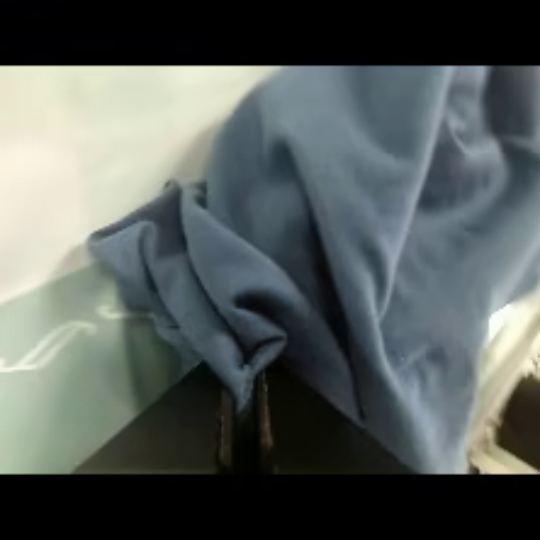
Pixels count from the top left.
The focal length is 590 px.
Q1. Judging from the image, how far is the surface at [13, 344] from the surface at [130, 373]? I need it in cm. Return JSON.
A1. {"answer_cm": 4.6}

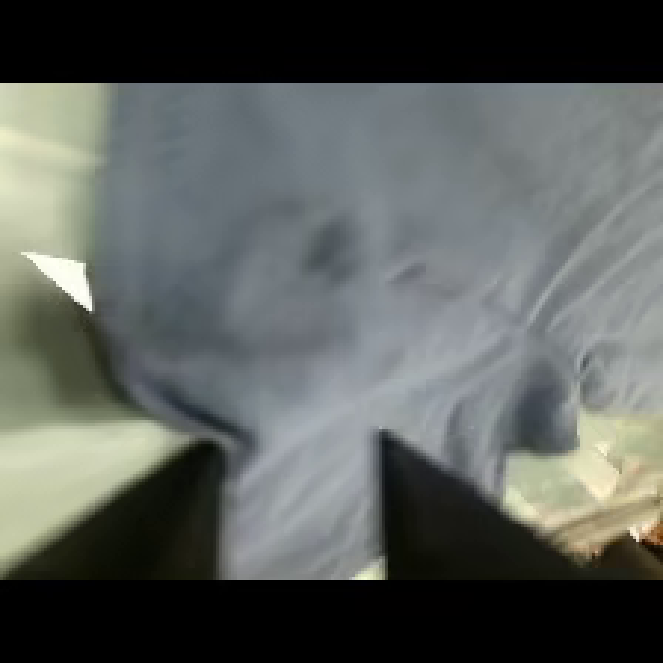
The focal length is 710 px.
Q2. Judging from the image, how far is the surface at [102, 430] from the surface at [173, 113]? I need it in cm. Return JSON.
A2. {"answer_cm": 7.4}

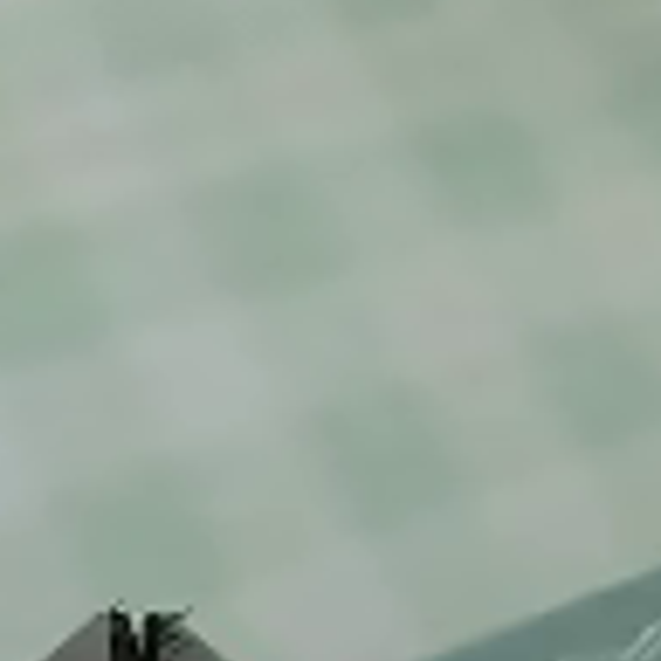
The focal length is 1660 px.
Q3. Judging from the image, how far is the surface at [58, 595] from the surface at [148, 561]? I need it in cm. Return JSON.
A3. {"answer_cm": 2.7}

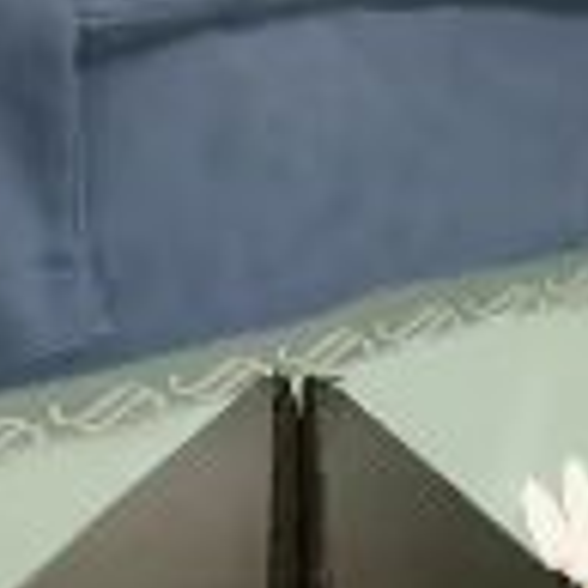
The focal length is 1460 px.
Q4. Judging from the image, how far is the surface at [3, 542] from the surface at [318, 203]? I need it in cm. Return JSON.
A4. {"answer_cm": 12.9}

